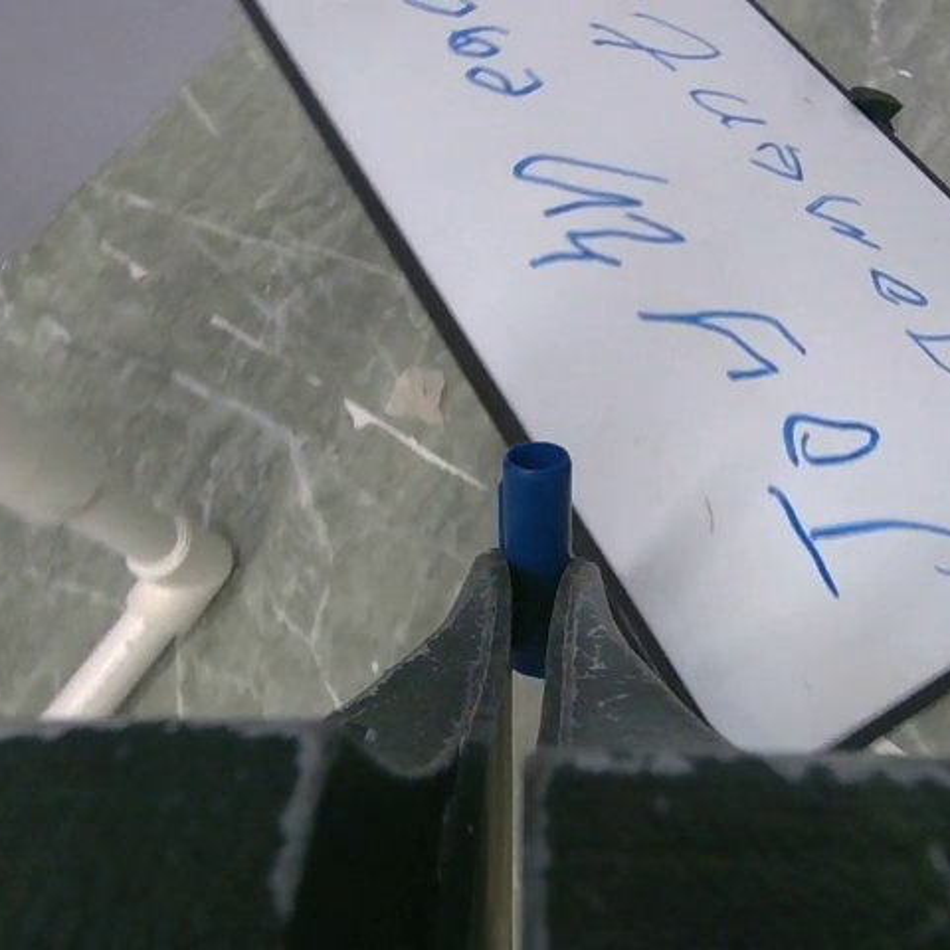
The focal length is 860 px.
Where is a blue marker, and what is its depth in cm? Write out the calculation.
Pixel: (535, 489)
Opposite edges: (505, 560), (569, 560)
Apparent size = 569 - 505 = 64 px
Actual size: about 1.0 cm
Depth = focal length * actual size / apparent size = 860 * 1.0 / 64 = 13.4 cm
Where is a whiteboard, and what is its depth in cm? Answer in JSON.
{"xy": [885, 464], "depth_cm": 27.7}
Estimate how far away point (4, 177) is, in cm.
52.5
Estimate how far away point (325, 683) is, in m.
0.405
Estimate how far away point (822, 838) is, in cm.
3.3
